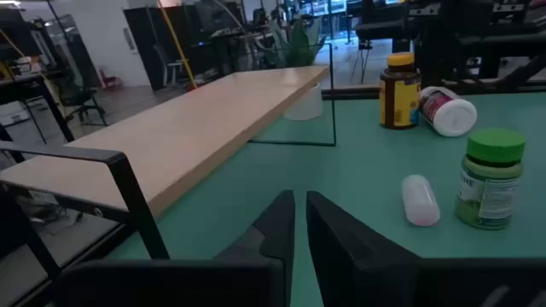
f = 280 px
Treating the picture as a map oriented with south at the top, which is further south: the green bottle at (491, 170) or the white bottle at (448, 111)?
the white bottle
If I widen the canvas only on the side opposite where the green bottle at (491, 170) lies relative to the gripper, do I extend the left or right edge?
left
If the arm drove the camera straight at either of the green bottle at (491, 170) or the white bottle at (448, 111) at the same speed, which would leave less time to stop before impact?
the green bottle
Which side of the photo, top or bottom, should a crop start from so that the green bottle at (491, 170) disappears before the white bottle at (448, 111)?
bottom
